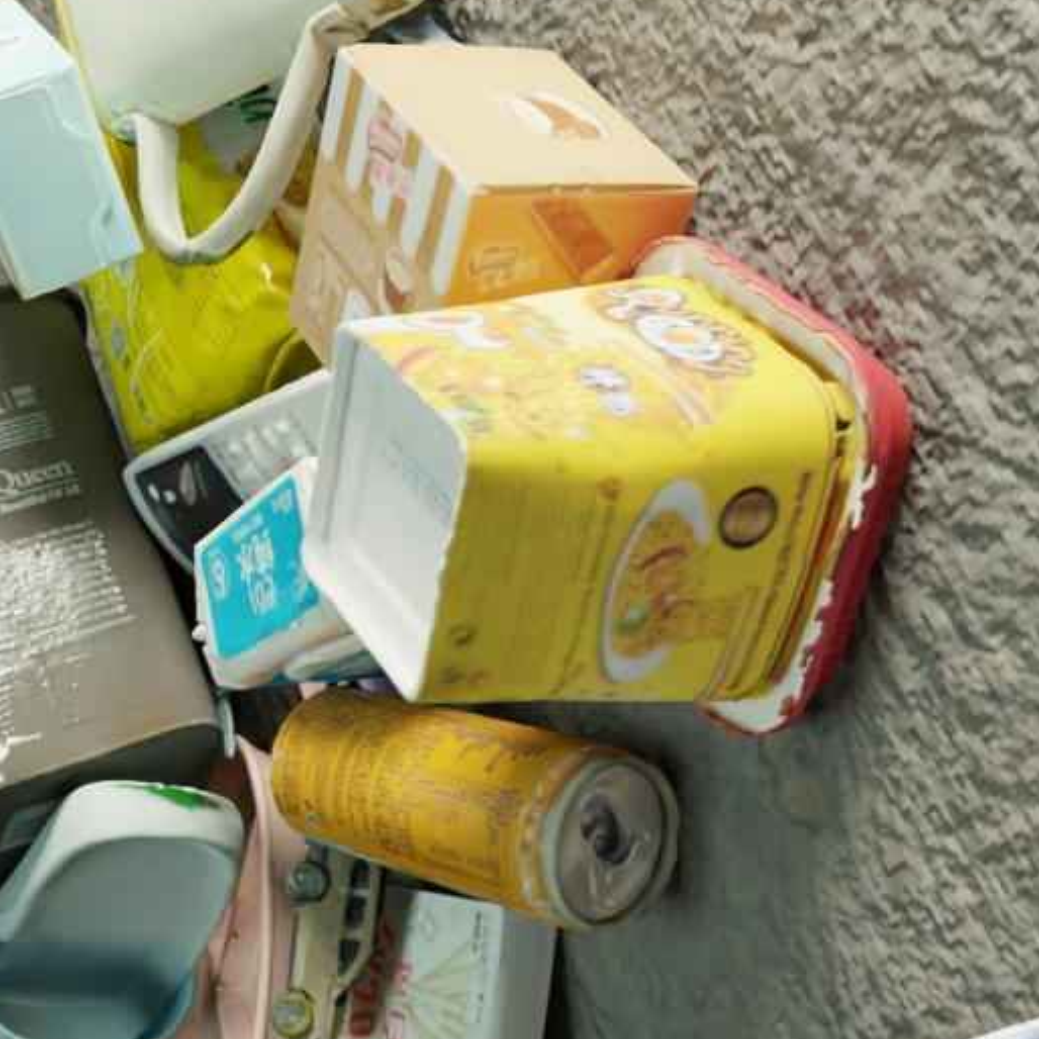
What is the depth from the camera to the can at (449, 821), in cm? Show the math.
Edges: (270, 757), (678, 855)
Physical size across the line of sight: about 13.8 cm
Size in pixels = sqrt((678 - 270)^2 + (855 - 757)^2) = 420 px
Focal length: about 1850 px
Depth = focal length * physical size / size in pixels = 1850 * 13.8 / 420 = 60.8 cm
